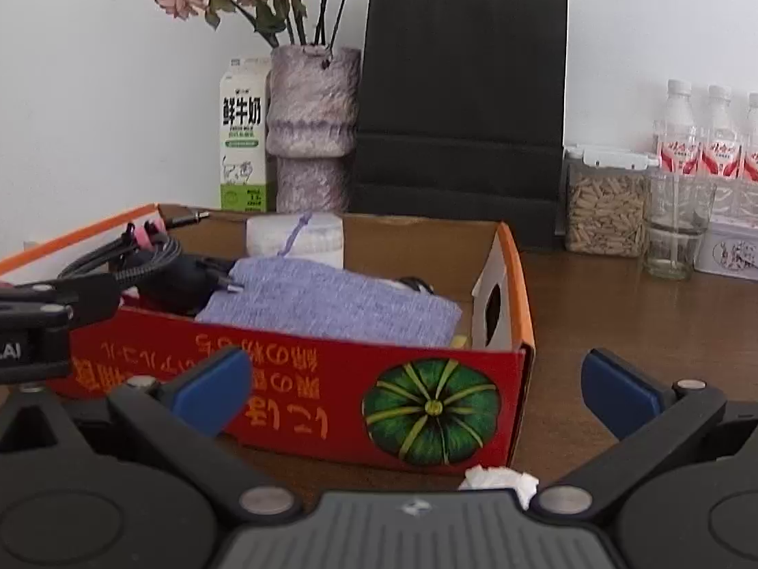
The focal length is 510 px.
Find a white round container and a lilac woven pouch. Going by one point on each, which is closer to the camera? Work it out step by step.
White round container: at (295, 240), depth ≈ 33.5 cm
Lilac woven pouch: at (329, 302), depth ≈ 26.8 cm
Compare the depths: 26.8 < 33.5
Closer to the camera: lilac woven pouch
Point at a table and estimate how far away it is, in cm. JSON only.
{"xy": [725, 353], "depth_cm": 34.1}
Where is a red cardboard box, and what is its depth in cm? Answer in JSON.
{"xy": [309, 394], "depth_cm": 21.6}
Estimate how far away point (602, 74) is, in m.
0.646
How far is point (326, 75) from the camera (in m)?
0.630
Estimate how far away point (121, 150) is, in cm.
88.8
